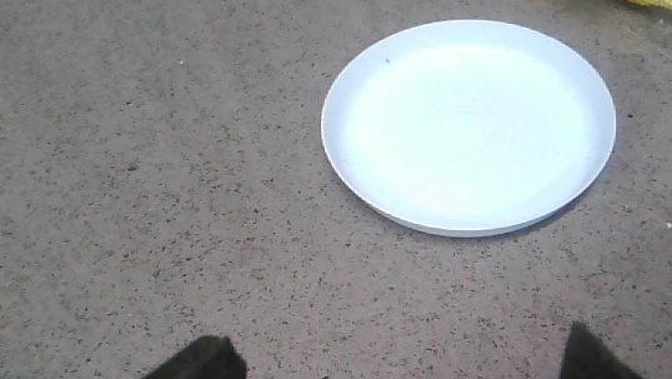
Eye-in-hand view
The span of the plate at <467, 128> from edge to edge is 182 millimeters.
